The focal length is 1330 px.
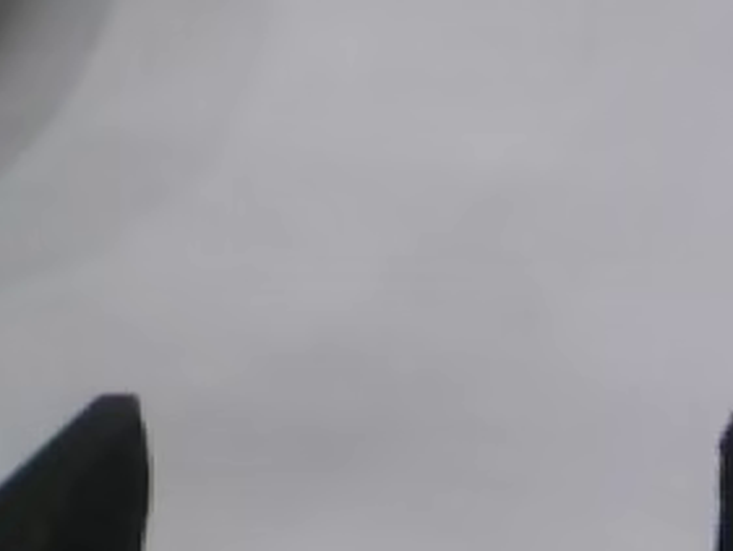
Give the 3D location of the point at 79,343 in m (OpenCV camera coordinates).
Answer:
(-0.077, 0.018, 0.372)

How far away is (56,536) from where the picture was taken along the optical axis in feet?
0.321

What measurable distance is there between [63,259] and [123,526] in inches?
10.99

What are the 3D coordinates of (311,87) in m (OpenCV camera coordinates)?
(-0.017, -0.059, 0.416)

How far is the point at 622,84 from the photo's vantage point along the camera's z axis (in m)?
0.414

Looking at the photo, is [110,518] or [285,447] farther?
[285,447]

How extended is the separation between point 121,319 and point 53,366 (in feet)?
0.070

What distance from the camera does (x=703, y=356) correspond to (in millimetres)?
365

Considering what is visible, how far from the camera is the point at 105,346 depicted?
37.1cm

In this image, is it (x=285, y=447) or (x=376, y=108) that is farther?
(x=376, y=108)

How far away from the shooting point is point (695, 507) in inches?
13.53

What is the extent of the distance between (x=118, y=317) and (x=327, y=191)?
7.0cm

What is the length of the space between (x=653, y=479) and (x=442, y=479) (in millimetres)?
54

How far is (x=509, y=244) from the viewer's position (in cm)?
38.5

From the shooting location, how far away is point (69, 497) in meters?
0.102

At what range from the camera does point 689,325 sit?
0.370 metres

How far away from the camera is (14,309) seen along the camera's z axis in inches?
14.90

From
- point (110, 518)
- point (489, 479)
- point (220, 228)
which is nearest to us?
point (110, 518)

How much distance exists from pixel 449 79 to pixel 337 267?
77mm

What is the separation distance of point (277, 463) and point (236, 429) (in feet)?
0.048

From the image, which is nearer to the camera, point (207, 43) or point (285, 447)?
point (285, 447)

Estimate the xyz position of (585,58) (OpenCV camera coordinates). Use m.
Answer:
(0.070, -0.069, 0.420)

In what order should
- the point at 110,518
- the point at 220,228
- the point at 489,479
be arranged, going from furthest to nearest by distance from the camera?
the point at 220,228 → the point at 489,479 → the point at 110,518
